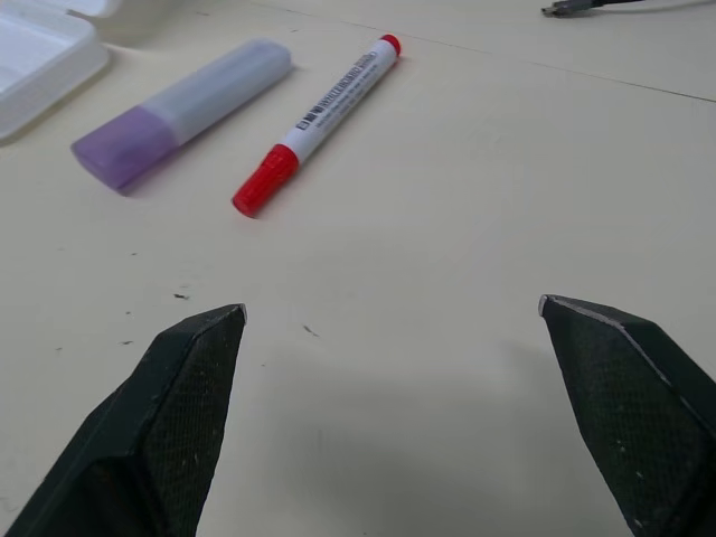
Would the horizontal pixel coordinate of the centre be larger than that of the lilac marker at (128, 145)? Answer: yes
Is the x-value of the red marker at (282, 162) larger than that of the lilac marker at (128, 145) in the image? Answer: yes
